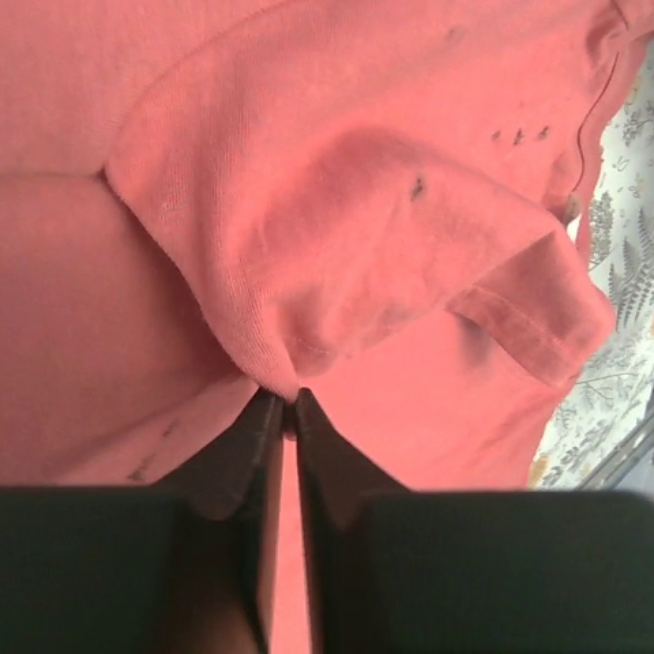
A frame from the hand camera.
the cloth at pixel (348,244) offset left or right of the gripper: right by 1.6 centimetres
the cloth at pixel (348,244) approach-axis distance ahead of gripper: 2.6 centimetres
